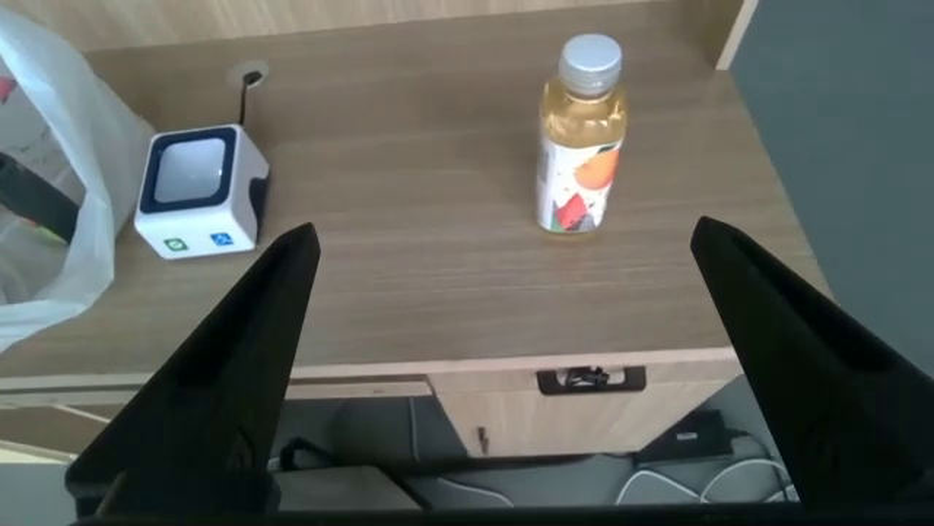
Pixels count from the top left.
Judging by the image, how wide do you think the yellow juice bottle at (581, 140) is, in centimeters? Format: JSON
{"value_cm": 5.9}
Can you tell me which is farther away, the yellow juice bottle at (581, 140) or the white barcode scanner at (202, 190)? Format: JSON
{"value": "white barcode scanner"}
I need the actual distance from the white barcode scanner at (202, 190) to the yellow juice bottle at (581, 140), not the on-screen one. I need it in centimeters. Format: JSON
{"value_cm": 34.4}
